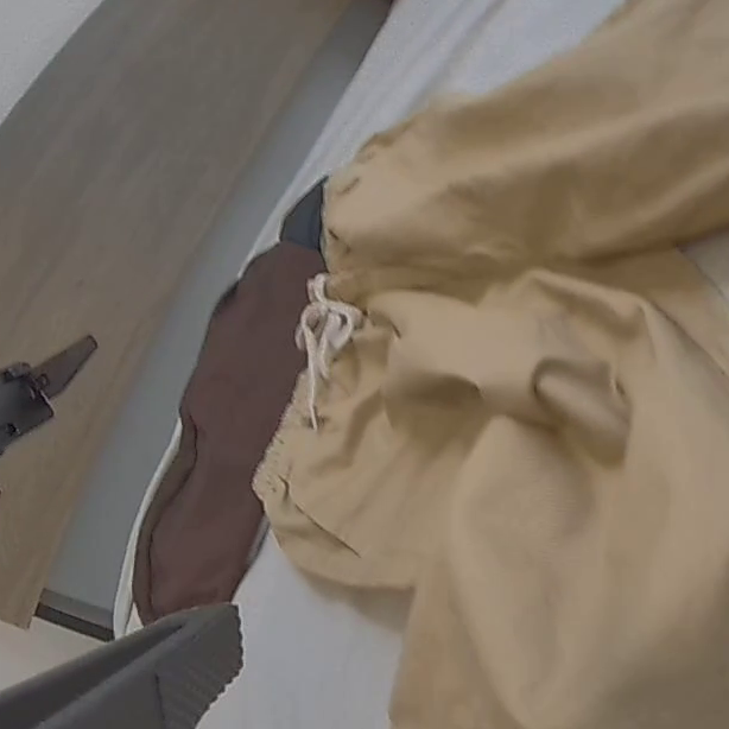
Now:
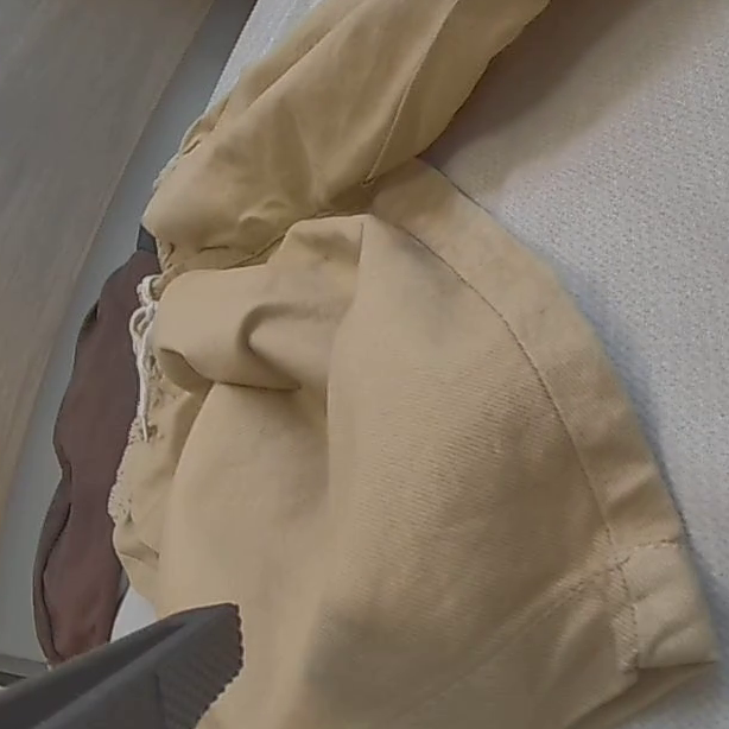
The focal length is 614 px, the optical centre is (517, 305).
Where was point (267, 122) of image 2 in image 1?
[530, 180]
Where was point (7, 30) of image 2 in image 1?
[150, 3]
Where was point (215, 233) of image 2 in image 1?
[426, 255]
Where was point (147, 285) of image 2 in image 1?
[322, 284]
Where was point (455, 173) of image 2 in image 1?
[706, 263]
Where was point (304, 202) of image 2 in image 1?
[541, 251]
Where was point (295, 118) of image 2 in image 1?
[568, 184]
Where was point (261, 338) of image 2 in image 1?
[547, 385]
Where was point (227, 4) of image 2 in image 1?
[361, 6]
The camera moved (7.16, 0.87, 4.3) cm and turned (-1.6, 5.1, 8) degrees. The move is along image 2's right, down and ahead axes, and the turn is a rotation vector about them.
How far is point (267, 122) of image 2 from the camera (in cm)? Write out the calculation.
Match in image 1: (530, 180)
Lens distortion: too large to triangulate
Estimated depth ≈ 22.6 cm
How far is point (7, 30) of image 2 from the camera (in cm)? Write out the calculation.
Match in image 1: (150, 3)
Lens distortion: too large to triangulate
Estimated depth ≈ 84.0 cm
